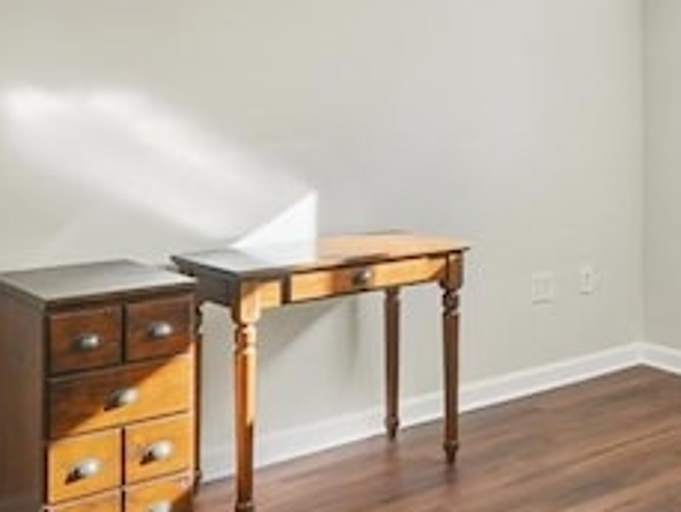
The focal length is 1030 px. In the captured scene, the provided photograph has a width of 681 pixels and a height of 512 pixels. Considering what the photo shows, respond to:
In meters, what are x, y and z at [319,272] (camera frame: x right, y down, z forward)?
(-0.05, 0.04, 3.26)

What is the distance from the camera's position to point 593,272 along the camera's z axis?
4642 mm

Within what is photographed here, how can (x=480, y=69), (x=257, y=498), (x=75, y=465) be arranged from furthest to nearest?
(x=480, y=69), (x=257, y=498), (x=75, y=465)

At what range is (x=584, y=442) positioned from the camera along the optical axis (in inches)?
151

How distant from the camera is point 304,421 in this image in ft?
12.6

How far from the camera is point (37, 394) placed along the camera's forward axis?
2.82 m

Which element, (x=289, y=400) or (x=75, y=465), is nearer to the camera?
(x=75, y=465)

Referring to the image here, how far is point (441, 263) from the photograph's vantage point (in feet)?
11.7

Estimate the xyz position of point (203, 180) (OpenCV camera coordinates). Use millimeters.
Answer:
(-444, -262, 3543)

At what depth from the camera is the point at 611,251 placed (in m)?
4.70

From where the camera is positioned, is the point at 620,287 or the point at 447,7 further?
the point at 620,287

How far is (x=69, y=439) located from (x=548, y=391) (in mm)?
2296

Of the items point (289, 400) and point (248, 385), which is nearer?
point (248, 385)

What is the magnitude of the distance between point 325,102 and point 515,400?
1.54 m

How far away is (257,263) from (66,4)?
3.17ft

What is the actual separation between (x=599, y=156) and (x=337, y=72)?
1466mm

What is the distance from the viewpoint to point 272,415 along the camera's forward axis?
3762 mm

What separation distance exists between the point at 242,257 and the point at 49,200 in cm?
60

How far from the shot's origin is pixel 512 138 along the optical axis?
4295 millimetres

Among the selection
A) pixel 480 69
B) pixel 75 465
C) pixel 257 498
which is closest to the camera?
pixel 75 465

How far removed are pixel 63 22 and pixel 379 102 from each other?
3.96 ft

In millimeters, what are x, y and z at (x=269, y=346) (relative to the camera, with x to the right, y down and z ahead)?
(-231, 302, 3730)

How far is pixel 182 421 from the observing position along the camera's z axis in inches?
118
